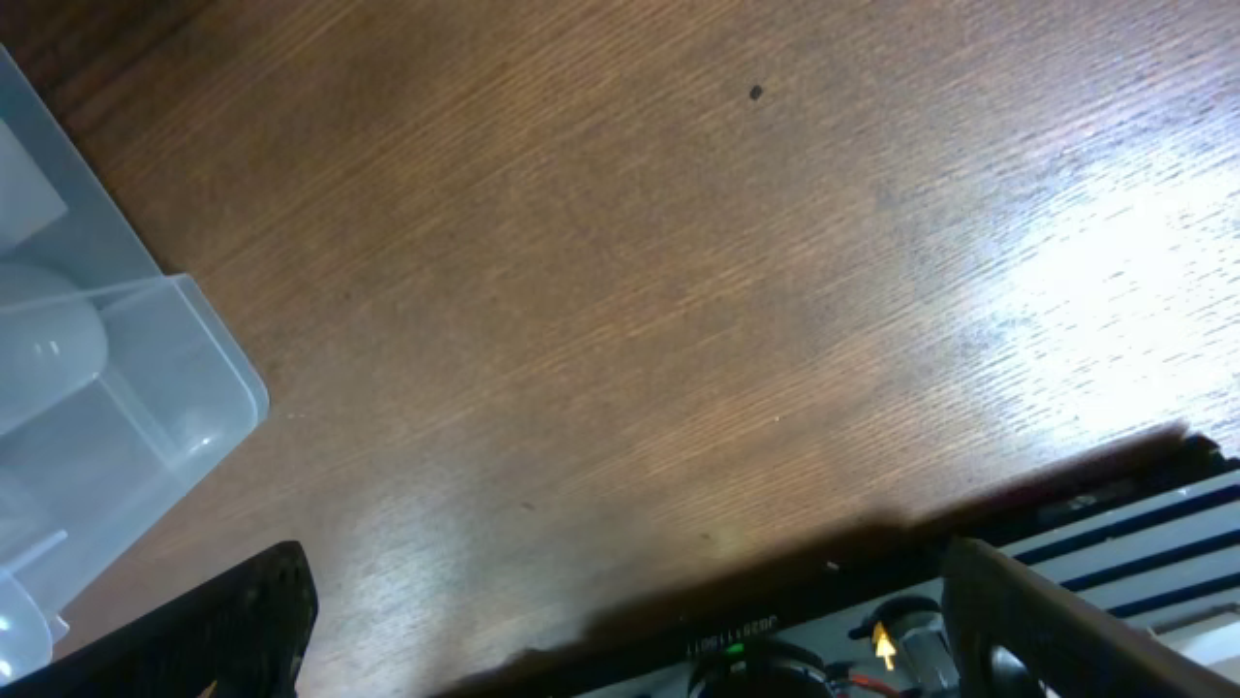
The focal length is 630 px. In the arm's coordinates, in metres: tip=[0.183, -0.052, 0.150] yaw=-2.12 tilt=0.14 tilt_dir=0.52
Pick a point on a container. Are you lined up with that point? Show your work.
Container: pixel (130, 386)
Where the gripper would land: (667, 291)
Gap right in the image ≈ -0.251 m
Gap up in the image ≈ -0.057 m
Image right, in the arm's axes = (cos(yaw), sin(yaw)) = (cos(-2.12), sin(-2.12)) = (-0.522, -0.853)
Image up, in the arm's axes = (-sin(yaw), cos(yaw)) = (0.853, -0.522)
Move = gap right × image right + gap up × image up = -0.251 × (-0.522, -0.853) + (-0.057) × (0.853, -0.522) = (0.082, 0.244) m
Goal = tip + move = (0.183, -0.052) + (0.082, 0.244) = (0.265, 0.192) m
Length of the move = √(0.082² + 0.244²) = 0.257 m
Lined up (within 0.02 m)? 0.257 ≥ 0.02, so no
